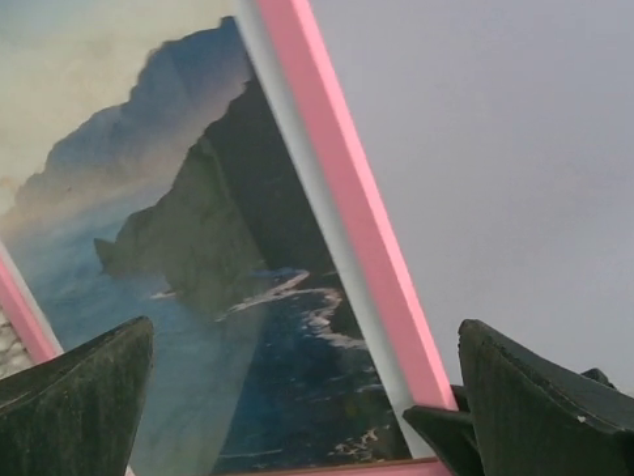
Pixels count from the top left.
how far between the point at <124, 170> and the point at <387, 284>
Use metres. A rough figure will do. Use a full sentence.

distance from the point at <124, 170> to the point at <387, 284> is roughly 0.19 metres

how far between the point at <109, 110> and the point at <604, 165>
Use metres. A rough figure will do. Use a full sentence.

distance from the point at <109, 110> to the point at <604, 165> is roughly 0.63 metres

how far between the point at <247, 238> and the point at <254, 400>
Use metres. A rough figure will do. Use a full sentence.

distance from the point at <247, 238> to the point at <254, 400> is roughly 0.12 metres

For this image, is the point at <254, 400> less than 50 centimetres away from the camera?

yes

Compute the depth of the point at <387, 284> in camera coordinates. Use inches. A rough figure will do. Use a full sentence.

The point at <387, 284> is at a depth of 12 inches.

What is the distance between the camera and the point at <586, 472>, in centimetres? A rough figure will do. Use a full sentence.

The estimated depth of the point at <586, 472> from the camera is 7 centimetres.

